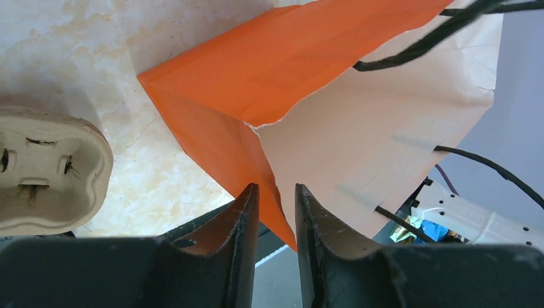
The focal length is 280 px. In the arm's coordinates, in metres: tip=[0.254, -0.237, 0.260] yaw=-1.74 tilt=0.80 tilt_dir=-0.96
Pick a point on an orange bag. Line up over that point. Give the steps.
Orange bag: at (227, 88)
Going straight down, the gripper lands at: (274, 188)
Offset right in the picture ≈ -0.008 m
Offset up in the picture ≈ 0.050 m
Picture right, in the arm's axes = (cos(yaw), sin(yaw)) = (cos(-1.74), sin(-1.74)) = (-0.168, -0.986)
Picture up, in the arm's axes = (-sin(yaw), cos(yaw)) = (0.986, -0.168)
Move = offset right · picture right + offset up · picture up = -0.008 · (-0.168, -0.986) + 0.050 · (0.986, -0.168) = (0.051, -0.001) m
Target = tip + move = (0.254, -0.237) + (0.051, -0.001) = (0.305, -0.238) m
Length of the move = √(0.051² + (-0.001)²) = 0.051 m
Already lined up (within 0.02 m)? 0.051 ≥ 0.02, so no
